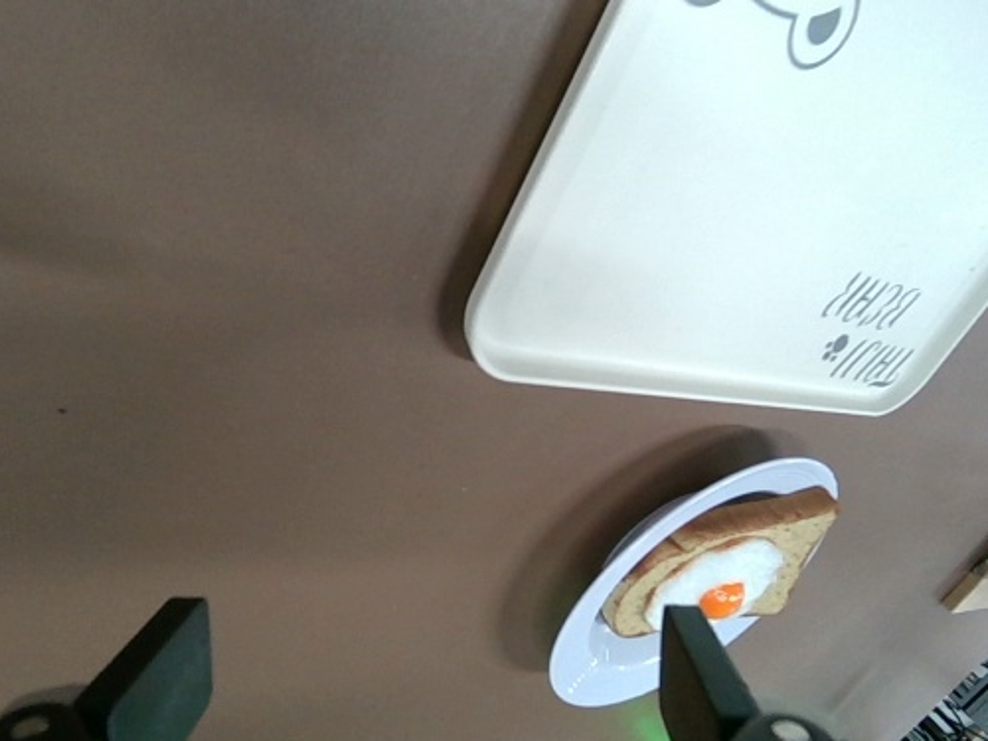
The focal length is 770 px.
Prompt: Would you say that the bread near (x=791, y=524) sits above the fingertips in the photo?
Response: Yes.

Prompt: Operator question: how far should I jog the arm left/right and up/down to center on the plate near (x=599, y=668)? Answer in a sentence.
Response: 8.4 cm to the right and 16.8 cm down should do it.

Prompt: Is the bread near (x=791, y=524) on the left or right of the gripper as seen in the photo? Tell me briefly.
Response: Right.

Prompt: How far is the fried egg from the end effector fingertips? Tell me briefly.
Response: 34.3 cm.

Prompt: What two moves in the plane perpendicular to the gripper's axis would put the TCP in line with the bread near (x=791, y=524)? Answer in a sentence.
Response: The in-plane displacement from the gripper axis to the bread near (x=791, y=524) amounts to 19.4 cm to the right and 6.4 cm down.

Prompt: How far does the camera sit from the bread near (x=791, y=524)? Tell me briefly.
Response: Close to 45.9 cm.

